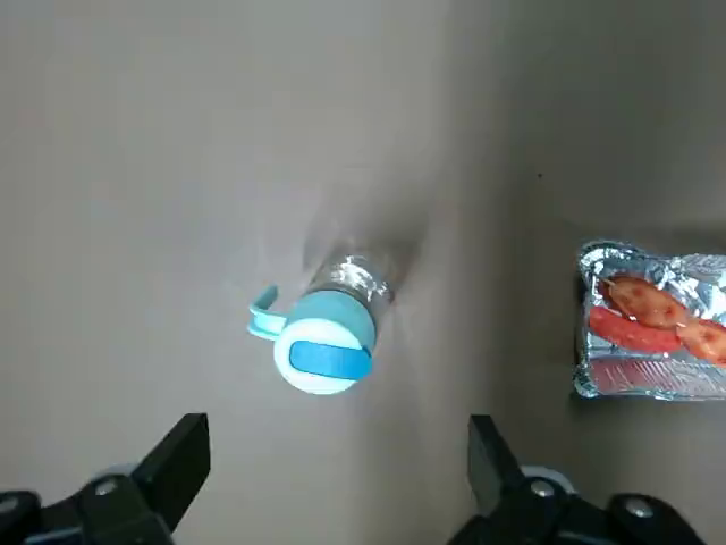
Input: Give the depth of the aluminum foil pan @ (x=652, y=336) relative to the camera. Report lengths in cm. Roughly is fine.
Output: about 46 centimeters
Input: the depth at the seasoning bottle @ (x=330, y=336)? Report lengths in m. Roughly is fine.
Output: about 0.28 meters
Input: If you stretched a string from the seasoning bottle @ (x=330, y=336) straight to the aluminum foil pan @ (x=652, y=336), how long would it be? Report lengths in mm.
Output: about 368 millimeters
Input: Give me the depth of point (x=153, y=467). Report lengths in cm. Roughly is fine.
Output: about 11 centimeters
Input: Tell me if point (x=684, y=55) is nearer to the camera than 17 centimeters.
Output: no
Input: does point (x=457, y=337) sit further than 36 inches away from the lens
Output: no
